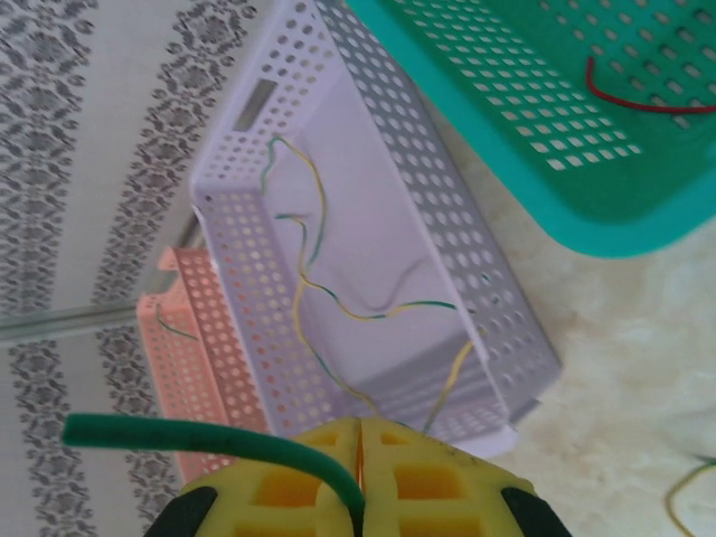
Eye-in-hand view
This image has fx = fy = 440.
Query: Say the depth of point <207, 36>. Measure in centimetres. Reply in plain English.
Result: Measured from the camera, point <207, 36> is 43.0 centimetres away.
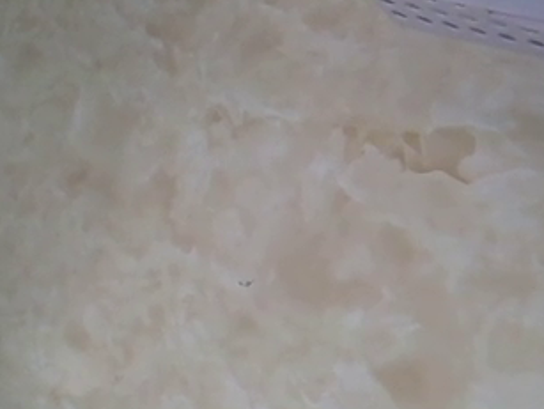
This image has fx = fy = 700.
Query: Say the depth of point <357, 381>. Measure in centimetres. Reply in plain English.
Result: Measured from the camera, point <357, 381> is 34.2 centimetres away.
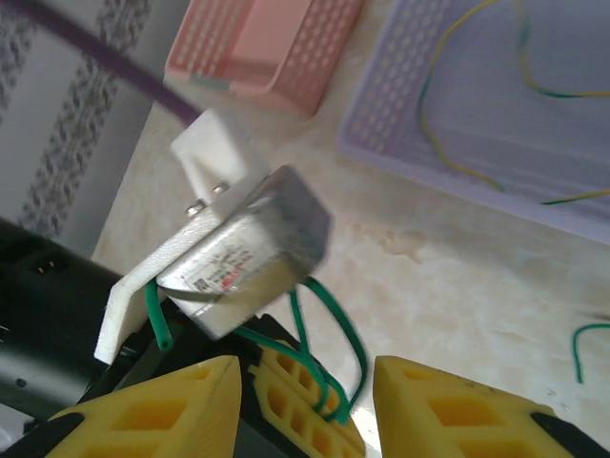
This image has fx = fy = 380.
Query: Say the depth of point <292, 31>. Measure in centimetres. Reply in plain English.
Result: Measured from the camera, point <292, 31> is 48.0 centimetres away.
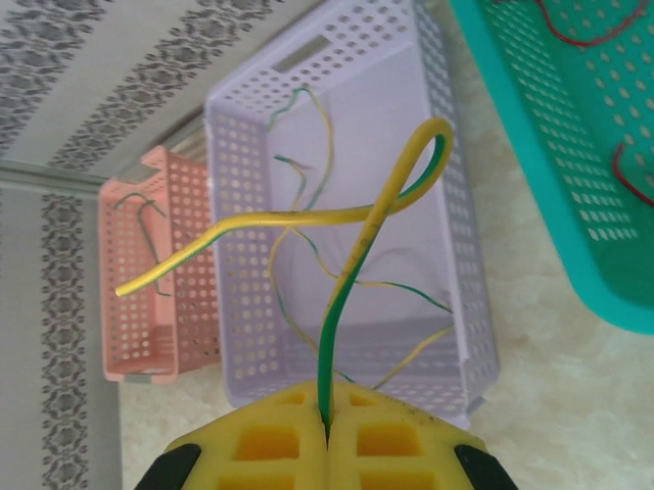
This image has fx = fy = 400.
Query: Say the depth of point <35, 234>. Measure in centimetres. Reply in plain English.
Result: Measured from the camera, point <35, 234> is 74.8 centimetres away.
